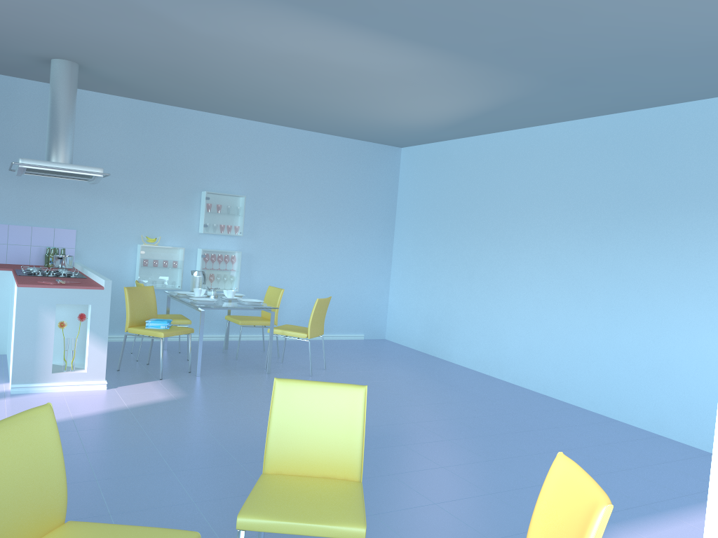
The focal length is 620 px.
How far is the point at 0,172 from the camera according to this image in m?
5.81

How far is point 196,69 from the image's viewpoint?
196 inches

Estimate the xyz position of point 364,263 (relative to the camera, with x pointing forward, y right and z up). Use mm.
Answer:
(7894, 67, 76)

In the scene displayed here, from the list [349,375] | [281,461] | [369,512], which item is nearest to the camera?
[281,461]

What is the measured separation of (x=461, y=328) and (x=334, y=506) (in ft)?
16.1

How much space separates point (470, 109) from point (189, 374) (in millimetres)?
3376

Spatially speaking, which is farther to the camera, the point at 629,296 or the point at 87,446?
the point at 629,296

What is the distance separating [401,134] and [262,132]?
158 cm

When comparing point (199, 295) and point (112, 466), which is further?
point (199, 295)

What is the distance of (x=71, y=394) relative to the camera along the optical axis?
4.35 m

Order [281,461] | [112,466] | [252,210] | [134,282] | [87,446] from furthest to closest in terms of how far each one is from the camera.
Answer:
[252,210] > [134,282] > [87,446] > [112,466] > [281,461]

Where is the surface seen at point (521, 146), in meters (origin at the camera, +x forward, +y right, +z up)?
(6.18, 1.61, 1.22)

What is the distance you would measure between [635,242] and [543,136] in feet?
5.12

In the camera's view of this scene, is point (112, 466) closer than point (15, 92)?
Yes

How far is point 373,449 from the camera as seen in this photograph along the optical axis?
12.2ft

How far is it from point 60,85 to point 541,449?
4.57 m

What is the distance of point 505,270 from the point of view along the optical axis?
615 cm

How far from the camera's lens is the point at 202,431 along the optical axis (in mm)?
3783

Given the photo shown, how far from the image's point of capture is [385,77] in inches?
187

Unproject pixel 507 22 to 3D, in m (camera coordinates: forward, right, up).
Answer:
(3.43, 0.82, 1.36)

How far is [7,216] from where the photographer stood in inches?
231

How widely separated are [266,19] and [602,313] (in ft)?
11.3

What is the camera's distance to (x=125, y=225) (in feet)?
21.0
